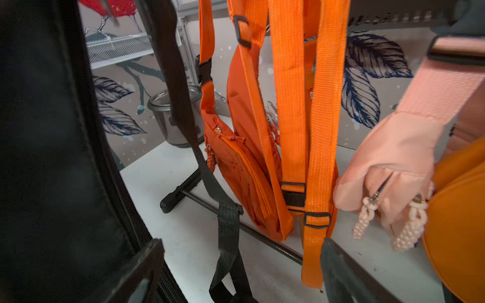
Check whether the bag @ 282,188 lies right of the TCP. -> Yes
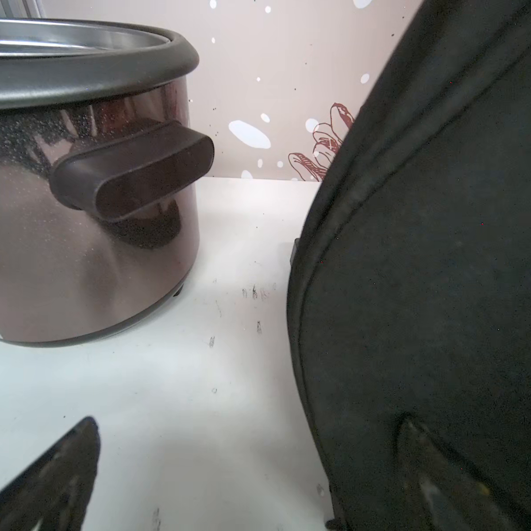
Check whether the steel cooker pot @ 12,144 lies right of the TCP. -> No
